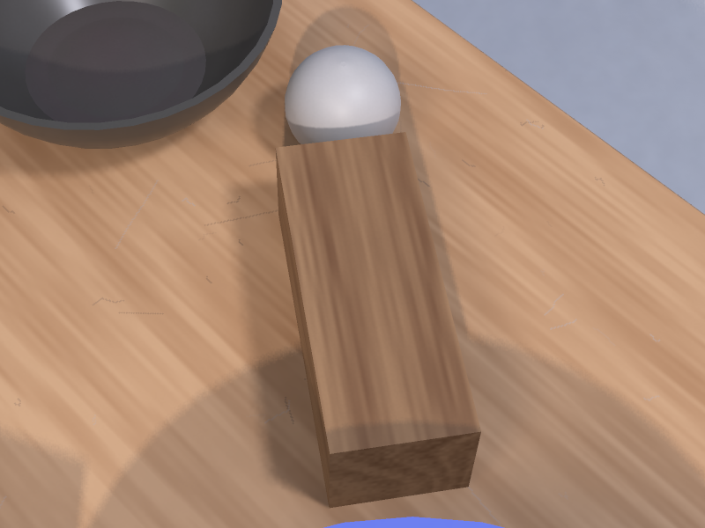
the ball at <341, 96> ↔ pixel <433, 362> distance: 0.103 meters.
the ball at <341, 96> range from camera: 0.419 meters.
pixel <32, 132> camera range: 0.411 meters.
closer: pixel <433, 362> or pixel <606, 240>: Pixel <433, 362>.
3D dist pixel <401, 492> to pixel <32, 132>: 0.164 meters.
